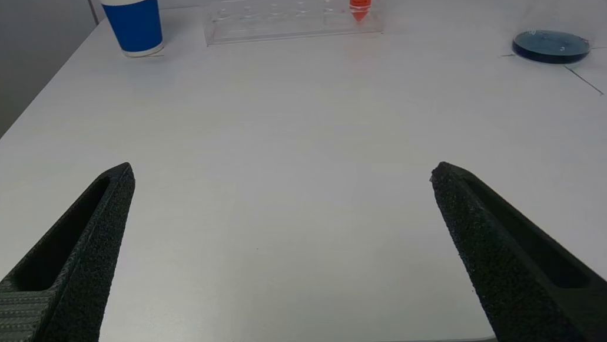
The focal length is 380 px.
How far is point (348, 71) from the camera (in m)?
0.442
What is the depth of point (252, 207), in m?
0.294
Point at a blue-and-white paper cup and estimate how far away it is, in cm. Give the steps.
Location: (129, 0)
Edge pixels: (107, 18), (158, 11)
Size in pixels = √((158 − 107)² + (18 − 11)²) = 51 px
Real size ≈ 6.6 cm
Distance = focal length × real size / size in pixels = 380 × 6.6 / 51 = 49.2 cm
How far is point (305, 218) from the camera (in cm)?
28.1
